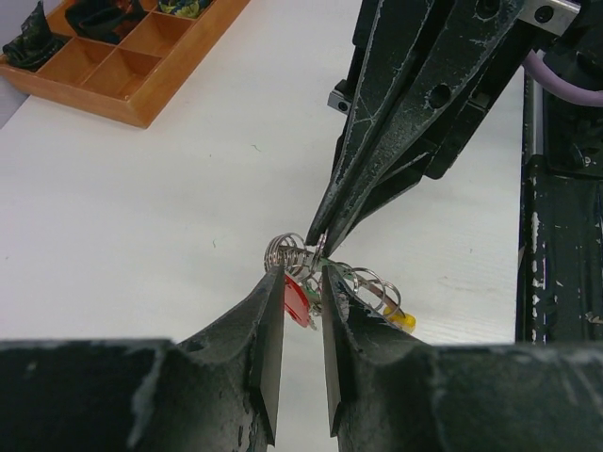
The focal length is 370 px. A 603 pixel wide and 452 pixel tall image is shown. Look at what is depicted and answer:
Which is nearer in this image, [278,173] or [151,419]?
[151,419]

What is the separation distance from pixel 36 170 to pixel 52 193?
0.05 meters

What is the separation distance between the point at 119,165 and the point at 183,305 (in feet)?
0.72

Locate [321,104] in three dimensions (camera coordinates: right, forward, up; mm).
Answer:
(19, 483, 158)

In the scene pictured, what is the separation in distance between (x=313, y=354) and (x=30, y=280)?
12.71 inches

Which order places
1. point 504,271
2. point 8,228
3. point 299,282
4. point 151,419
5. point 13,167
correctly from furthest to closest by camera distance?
point 13,167 > point 8,228 > point 504,271 > point 299,282 > point 151,419

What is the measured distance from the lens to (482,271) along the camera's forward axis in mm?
354

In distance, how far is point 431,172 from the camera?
19.9 cm

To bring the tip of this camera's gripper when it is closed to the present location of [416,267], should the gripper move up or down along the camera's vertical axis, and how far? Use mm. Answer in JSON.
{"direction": "down", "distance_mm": 23}

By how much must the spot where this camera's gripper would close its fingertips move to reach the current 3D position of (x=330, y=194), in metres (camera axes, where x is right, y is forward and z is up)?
(0.012, 0.008, 0.032)

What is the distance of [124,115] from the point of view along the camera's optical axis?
48.3 cm

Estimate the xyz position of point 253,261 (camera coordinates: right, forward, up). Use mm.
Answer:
(-56, 384, -38)

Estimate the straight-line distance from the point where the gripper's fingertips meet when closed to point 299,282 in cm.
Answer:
2.4

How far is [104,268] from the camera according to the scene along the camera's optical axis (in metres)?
0.40

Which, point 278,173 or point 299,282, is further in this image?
point 278,173

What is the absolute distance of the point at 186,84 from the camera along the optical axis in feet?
1.74

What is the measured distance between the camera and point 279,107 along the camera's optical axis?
1.601ft

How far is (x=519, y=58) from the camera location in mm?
156

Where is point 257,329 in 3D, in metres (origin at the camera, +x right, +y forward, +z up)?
(-0.011, 0.084, -0.024)

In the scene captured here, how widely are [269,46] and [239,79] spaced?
8.0 cm

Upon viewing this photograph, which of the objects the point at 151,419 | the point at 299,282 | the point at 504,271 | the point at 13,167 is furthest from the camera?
the point at 13,167

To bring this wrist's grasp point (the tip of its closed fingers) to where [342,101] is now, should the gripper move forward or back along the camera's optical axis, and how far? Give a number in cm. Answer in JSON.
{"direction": "forward", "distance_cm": 5.6}

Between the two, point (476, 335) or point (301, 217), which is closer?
point (476, 335)

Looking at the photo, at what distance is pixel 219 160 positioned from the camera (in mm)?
455

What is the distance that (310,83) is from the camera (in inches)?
19.86

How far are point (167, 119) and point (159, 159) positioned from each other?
7.0cm

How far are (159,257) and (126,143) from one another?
18.6 cm
